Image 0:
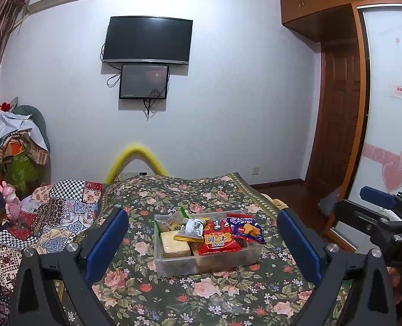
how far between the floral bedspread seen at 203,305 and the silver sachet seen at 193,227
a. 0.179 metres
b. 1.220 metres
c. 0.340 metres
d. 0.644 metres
a
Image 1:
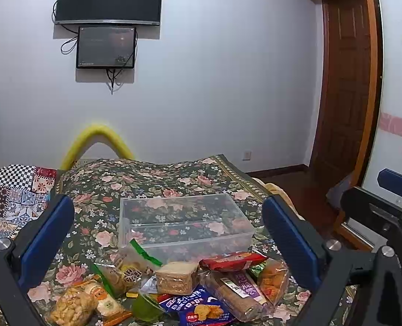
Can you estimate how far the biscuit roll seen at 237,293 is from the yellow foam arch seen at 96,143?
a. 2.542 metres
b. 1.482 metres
b
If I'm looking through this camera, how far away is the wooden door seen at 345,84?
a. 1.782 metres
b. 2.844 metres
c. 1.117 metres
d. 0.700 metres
a
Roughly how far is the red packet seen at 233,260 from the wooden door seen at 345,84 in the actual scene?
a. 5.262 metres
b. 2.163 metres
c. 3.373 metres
b
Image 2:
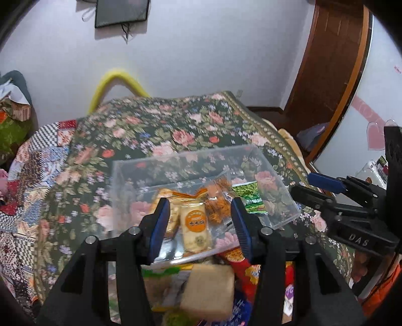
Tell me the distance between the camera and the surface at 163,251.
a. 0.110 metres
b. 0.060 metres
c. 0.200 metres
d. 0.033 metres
c
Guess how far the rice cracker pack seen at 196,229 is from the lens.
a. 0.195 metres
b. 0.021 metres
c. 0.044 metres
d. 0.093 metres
a
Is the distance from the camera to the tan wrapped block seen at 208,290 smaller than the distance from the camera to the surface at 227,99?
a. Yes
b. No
a
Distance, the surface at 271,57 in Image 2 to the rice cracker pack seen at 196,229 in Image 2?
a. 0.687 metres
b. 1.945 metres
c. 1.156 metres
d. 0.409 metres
b
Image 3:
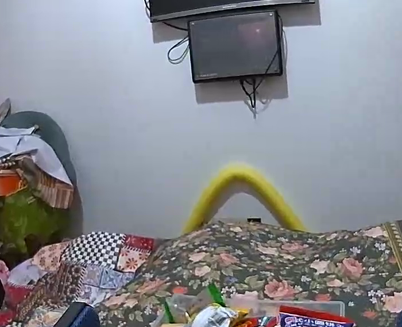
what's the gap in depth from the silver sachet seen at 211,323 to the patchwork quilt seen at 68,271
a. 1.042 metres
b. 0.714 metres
b
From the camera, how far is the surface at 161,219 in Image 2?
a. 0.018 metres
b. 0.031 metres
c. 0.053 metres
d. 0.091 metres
d
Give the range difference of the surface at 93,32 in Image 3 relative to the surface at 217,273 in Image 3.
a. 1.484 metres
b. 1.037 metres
b
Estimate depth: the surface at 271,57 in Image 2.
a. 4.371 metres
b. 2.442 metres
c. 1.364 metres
c
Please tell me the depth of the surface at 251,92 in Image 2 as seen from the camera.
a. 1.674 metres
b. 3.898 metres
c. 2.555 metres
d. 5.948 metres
a
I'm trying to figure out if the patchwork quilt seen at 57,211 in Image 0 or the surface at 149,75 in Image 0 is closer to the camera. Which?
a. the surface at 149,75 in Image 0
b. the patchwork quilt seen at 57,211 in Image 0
b
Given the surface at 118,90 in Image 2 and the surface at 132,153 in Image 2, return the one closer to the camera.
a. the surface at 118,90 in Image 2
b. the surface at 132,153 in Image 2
b
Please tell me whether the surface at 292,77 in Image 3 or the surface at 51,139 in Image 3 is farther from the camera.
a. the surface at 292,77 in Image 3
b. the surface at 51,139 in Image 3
b
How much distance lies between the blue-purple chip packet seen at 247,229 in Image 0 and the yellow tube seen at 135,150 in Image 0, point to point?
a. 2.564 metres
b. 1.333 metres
b
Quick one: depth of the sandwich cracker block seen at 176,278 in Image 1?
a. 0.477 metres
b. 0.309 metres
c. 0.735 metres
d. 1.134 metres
b
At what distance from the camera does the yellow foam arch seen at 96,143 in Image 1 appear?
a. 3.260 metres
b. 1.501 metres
b
